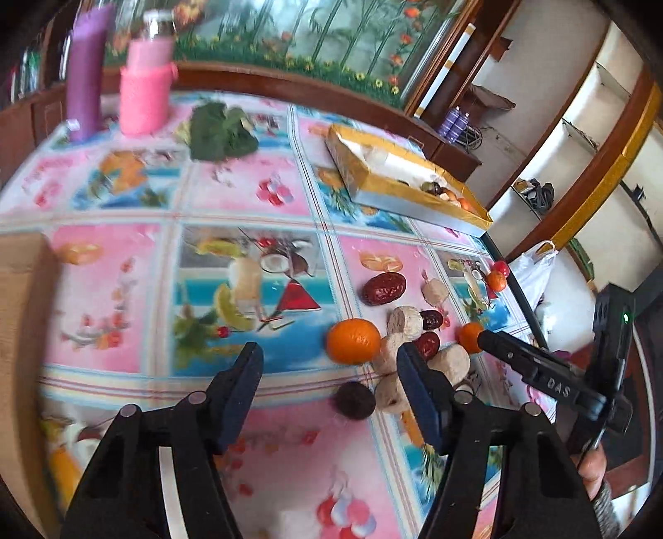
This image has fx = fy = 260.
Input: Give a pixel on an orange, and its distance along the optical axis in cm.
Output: (353, 341), 15.8 cm
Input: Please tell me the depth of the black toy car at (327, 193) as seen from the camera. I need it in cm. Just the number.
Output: Not in view
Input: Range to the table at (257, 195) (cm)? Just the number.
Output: 25.0
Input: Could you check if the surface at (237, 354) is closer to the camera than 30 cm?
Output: Yes
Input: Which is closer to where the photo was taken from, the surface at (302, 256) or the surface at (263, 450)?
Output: surface at (263, 450)
